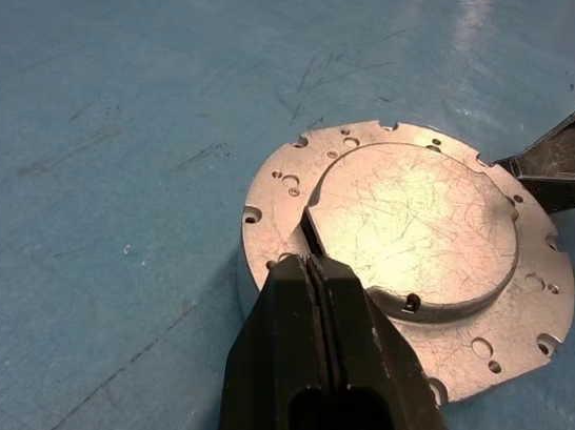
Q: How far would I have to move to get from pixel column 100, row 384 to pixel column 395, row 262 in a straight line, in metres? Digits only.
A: 0.099
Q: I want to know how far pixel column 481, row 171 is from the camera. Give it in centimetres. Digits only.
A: 14.0
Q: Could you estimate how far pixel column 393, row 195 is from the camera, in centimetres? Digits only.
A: 12.2
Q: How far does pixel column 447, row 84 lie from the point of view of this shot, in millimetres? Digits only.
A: 297
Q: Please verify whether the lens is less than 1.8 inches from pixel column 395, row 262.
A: No.
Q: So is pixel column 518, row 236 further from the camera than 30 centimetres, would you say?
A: No.
